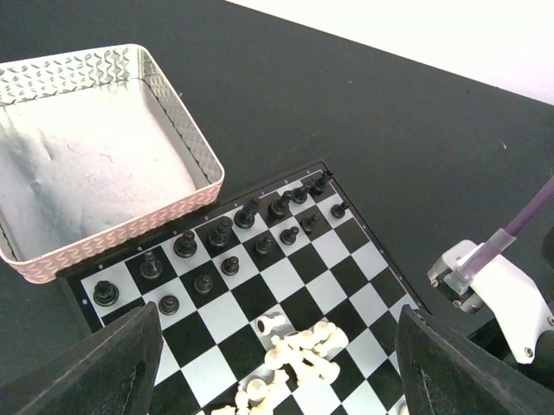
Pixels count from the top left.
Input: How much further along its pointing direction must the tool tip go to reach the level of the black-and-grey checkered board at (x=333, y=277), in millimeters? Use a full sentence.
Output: The gripper's remaining advance to be level with the black-and-grey checkered board at (x=333, y=277) is 197 mm.
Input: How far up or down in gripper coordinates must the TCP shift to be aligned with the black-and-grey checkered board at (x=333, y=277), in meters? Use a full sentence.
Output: The up/down move of the end effector in its own frame that lines it up with the black-and-grey checkered board at (x=333, y=277) is 0.128 m down.
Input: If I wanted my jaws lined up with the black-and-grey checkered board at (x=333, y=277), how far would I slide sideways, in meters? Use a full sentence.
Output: Measured sideways from the fingers, the position of the black-and-grey checkered board at (x=333, y=277) is 0.050 m to the right.
